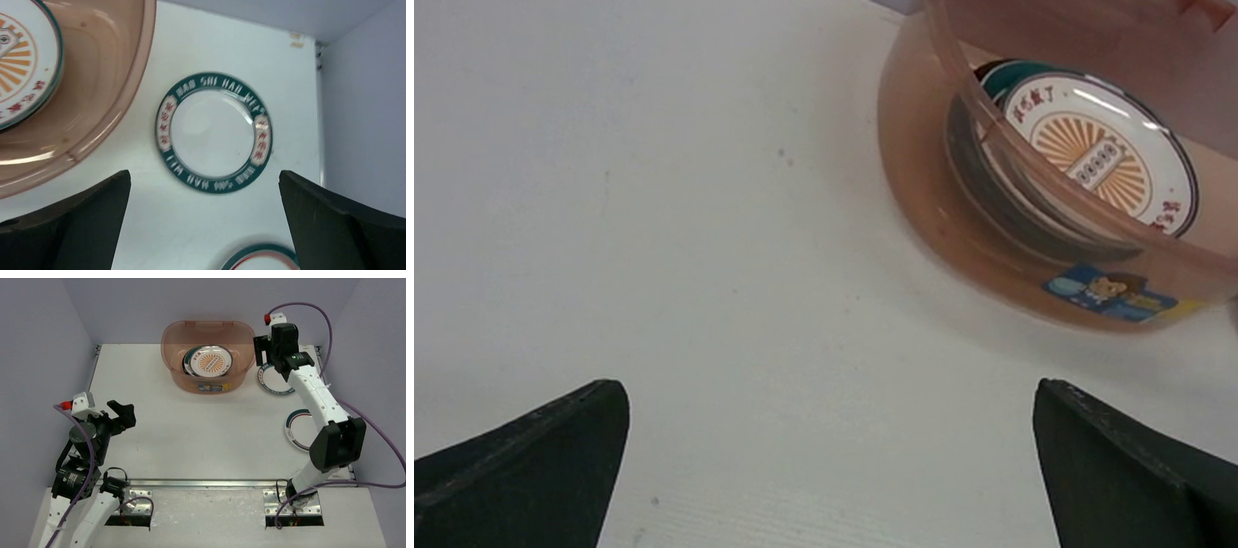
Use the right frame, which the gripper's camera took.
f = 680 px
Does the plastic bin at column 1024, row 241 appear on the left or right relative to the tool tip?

Right

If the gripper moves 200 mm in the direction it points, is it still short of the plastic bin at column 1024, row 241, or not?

Yes

